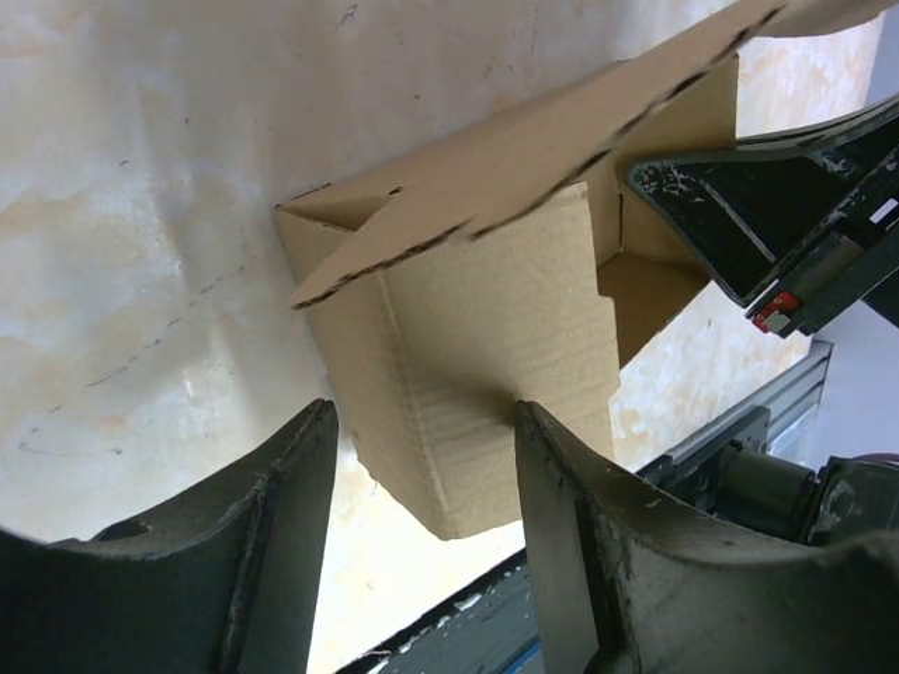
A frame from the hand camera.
The box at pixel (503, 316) sits on which side of the fingers, left or right?
Answer: right
i need the depth for the box
Roughly is fine.
Answer: 140mm
